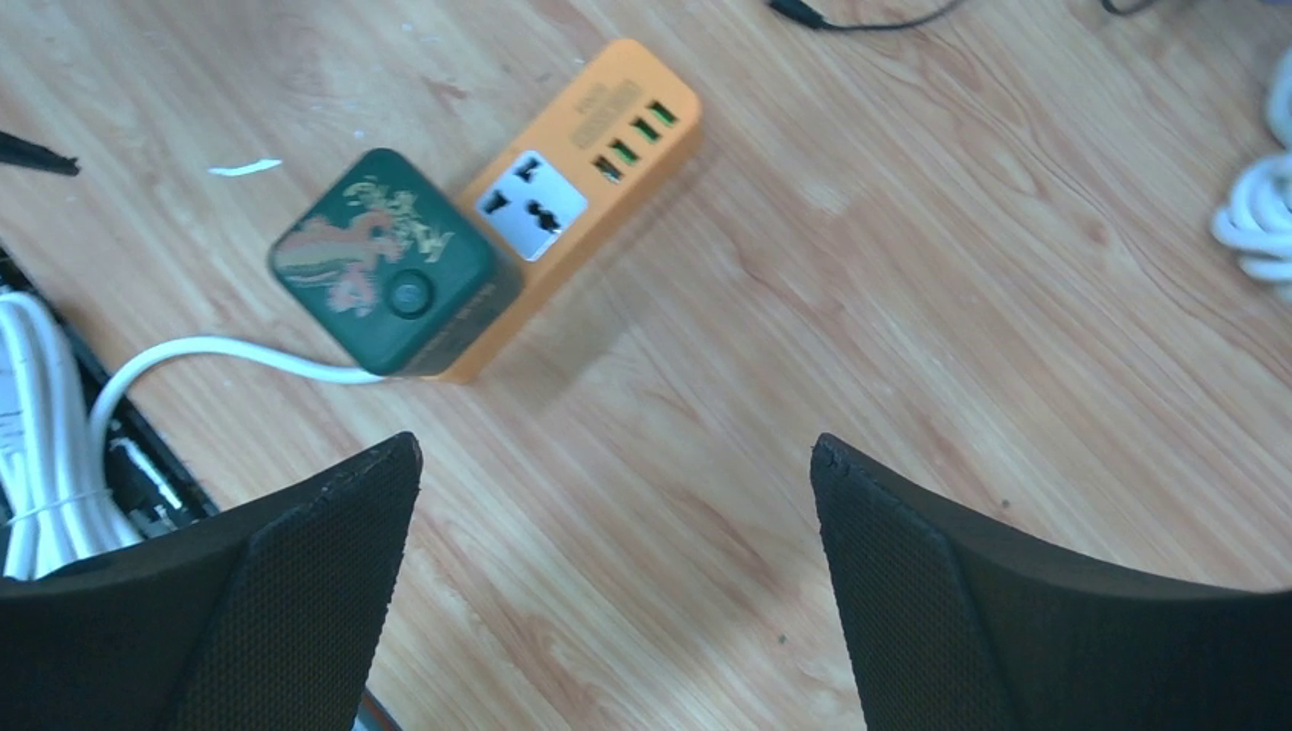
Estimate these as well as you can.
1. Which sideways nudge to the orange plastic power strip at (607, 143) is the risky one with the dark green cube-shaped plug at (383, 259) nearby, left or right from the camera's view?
left
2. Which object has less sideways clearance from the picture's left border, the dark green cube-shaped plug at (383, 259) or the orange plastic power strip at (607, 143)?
the dark green cube-shaped plug
